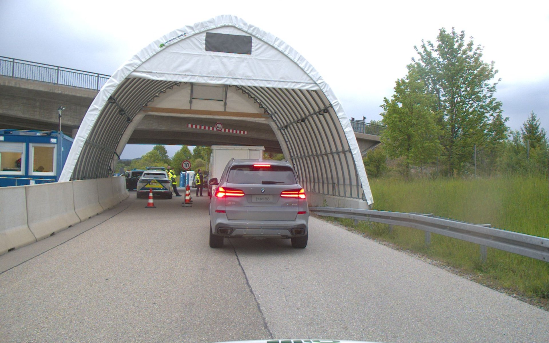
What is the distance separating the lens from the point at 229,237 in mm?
9288

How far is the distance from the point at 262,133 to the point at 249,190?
34.0 meters

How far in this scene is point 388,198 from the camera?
17.5m

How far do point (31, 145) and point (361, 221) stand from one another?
13.0 meters

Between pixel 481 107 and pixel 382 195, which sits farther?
pixel 481 107

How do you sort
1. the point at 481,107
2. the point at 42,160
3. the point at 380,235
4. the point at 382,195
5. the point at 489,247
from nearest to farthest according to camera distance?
the point at 489,247
the point at 380,235
the point at 382,195
the point at 42,160
the point at 481,107

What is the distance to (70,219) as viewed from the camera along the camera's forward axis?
12.5 meters

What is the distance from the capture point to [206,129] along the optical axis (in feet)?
126

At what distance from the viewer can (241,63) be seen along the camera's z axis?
53.0 ft

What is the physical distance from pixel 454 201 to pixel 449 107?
867 inches

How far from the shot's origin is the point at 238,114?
2606 cm

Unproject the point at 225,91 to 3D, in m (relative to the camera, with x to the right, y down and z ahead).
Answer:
(-3.00, -4.14, 26.01)

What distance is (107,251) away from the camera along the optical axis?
877 cm

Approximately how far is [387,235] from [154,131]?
107ft

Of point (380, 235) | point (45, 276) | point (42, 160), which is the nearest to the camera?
point (45, 276)

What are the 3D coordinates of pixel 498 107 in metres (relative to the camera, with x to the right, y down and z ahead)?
(15.35, -4.12, 32.34)

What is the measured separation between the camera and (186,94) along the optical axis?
83.6 feet

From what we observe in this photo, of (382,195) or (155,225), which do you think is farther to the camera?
(382,195)

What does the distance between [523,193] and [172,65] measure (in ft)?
36.7

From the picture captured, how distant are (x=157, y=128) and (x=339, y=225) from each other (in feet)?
82.0

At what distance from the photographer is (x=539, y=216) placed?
9.54 metres

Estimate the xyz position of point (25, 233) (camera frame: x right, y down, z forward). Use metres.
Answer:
(-5.21, 1.26, 9.47)

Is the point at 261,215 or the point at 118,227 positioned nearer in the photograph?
the point at 261,215
